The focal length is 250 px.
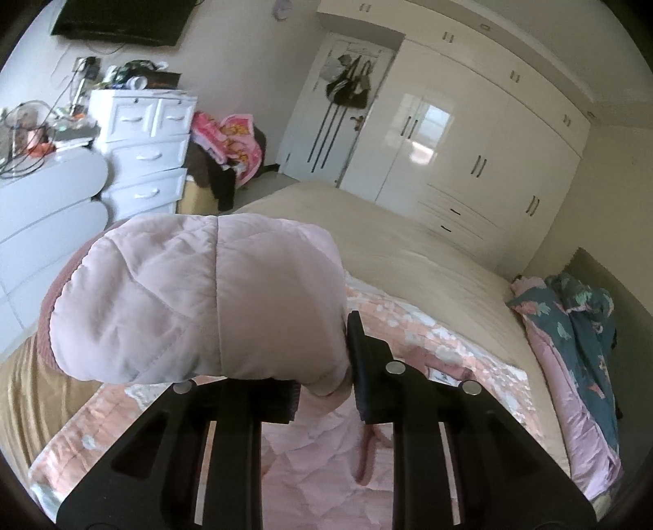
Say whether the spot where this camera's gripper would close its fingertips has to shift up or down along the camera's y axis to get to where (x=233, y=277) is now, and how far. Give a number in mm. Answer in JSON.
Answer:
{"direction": "up", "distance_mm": 29}

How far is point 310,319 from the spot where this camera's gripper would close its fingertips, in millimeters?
52

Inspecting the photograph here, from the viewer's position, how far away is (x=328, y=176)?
307.2cm

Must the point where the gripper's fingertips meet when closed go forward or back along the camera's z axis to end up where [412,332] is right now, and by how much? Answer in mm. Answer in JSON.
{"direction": "forward", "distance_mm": 493}

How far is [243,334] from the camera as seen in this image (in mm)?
69

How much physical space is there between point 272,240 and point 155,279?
45mm

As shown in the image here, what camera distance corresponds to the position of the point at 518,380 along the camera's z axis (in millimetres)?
600

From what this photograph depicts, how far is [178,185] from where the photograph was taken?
1.210 m

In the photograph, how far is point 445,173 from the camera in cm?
221.7

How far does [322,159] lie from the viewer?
118.49 inches

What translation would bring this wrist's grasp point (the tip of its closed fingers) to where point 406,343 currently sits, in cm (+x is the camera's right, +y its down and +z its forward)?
(20.3, 17.7, 45.5)

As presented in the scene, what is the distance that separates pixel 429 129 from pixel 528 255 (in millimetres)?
1842

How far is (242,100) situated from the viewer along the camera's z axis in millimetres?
1823

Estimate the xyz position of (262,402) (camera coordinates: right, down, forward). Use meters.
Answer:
(-0.019, 0.043, 0.065)

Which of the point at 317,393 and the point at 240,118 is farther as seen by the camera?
the point at 240,118

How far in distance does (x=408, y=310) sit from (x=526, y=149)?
252.4 centimetres

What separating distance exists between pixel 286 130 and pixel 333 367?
343.0 centimetres

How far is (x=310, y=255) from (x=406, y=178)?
253.9 cm

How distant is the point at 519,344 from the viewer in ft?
2.715

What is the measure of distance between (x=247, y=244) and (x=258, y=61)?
2.420 meters

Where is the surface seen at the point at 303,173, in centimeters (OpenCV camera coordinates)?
(-29.5, -113.7, 317.7)

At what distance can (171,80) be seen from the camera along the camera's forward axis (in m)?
0.857

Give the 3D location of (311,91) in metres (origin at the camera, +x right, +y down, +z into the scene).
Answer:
(-0.185, -2.129, 2.676)

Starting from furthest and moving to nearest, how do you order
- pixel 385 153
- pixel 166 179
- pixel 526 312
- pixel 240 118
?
pixel 385 153, pixel 240 118, pixel 166 179, pixel 526 312

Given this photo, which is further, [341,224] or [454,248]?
[454,248]

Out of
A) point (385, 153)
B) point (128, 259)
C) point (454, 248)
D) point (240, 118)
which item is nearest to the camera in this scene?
point (128, 259)

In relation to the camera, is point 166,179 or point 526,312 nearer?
point 526,312
